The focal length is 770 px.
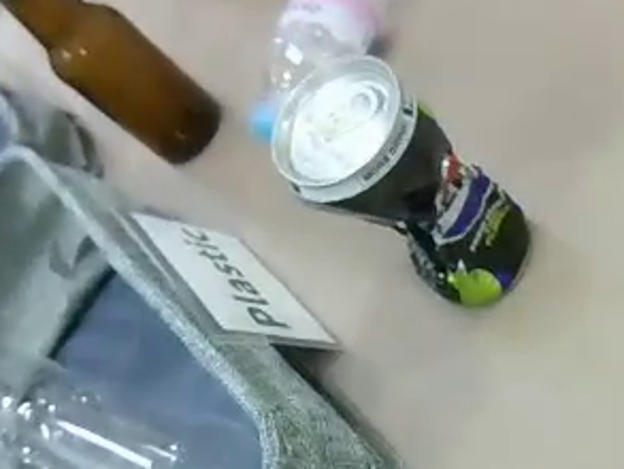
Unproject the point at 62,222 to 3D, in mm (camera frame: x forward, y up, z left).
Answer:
(479, 10, 159)

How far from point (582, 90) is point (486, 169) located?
6.5 centimetres

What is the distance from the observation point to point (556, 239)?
1.146 feet

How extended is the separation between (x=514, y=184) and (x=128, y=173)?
29.1cm

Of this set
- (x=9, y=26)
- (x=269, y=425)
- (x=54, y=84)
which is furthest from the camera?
(x=9, y=26)

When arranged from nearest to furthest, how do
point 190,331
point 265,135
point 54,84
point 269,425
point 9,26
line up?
point 269,425 → point 190,331 → point 265,135 → point 54,84 → point 9,26

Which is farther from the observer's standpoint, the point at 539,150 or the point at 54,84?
the point at 54,84

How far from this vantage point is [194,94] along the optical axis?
19.92 inches

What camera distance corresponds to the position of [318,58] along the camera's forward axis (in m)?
0.44

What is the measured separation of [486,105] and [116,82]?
220 millimetres

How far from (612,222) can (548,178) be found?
0.04 metres

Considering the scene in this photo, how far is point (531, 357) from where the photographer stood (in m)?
0.33

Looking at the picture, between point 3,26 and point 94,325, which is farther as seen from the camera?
point 3,26

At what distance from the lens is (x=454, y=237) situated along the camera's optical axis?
12.61 inches

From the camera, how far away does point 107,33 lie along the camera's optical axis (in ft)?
1.46

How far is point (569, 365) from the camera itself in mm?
319

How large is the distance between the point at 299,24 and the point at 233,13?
0.15 metres

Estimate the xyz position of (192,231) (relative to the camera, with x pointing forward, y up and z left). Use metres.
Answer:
(0.426, 0.003, 0.066)

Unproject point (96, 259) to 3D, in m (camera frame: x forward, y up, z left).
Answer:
(0.489, -0.013, 0.139)

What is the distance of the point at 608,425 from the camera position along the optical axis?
29.8cm

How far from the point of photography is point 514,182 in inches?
14.79

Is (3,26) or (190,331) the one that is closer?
(190,331)

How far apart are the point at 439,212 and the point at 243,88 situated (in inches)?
10.08
